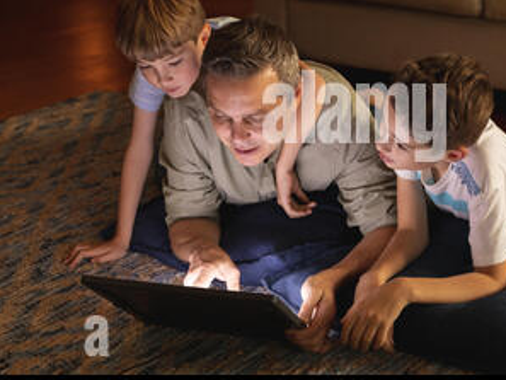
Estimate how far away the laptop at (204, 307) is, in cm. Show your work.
Endpoints: (95, 292), (297, 315)
True size ≈ 28.3 cm
Size in the image = sqrt((297 - 95)^2 + (315 - 292)^2) = 203 px
Focal length ≈ 850 px
Depth = focal length * true size / size in the image = 850 * 28.3 / 203 = 118.5 cm
